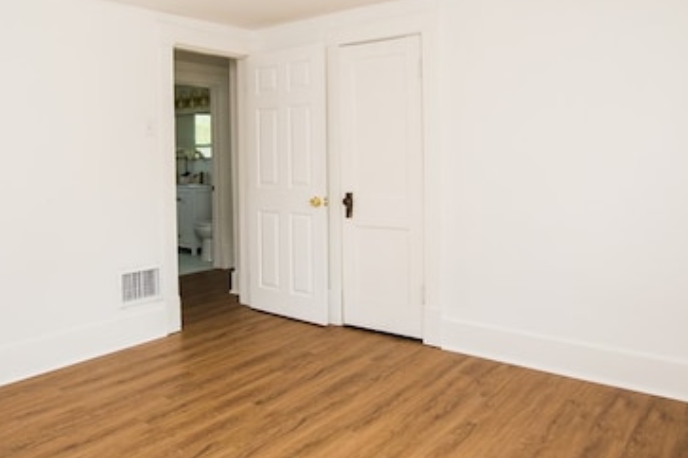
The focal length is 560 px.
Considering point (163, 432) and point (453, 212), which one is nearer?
point (163, 432)

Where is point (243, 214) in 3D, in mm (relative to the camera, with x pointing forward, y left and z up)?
(5061, 928, 141)

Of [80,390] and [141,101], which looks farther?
[141,101]

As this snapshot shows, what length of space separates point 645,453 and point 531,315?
1.11m

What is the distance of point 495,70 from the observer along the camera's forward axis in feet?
12.3

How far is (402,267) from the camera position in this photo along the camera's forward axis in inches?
169

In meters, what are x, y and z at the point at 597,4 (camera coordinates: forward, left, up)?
(3.38, -1.46, 1.32)

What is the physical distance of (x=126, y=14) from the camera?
12.4 feet

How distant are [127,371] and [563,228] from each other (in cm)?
285

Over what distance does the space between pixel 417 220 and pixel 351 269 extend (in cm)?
71

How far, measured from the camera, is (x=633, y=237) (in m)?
3.46

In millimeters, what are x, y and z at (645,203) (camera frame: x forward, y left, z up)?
(3402, -1652, 168)

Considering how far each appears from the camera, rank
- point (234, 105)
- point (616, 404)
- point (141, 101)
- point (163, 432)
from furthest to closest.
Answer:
point (234, 105)
point (141, 101)
point (616, 404)
point (163, 432)

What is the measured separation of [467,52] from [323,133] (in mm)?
1255

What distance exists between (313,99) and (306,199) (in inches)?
32.2

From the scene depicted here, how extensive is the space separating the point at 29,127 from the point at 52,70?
0.41 metres

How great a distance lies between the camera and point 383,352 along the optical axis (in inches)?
158

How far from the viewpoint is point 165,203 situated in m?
4.19

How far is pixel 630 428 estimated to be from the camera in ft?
10.0

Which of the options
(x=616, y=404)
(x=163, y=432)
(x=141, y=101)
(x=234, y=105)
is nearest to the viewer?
(x=163, y=432)

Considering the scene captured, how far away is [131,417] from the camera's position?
2.96 meters

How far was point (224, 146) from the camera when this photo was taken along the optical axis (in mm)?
6237

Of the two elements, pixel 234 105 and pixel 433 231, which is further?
pixel 234 105
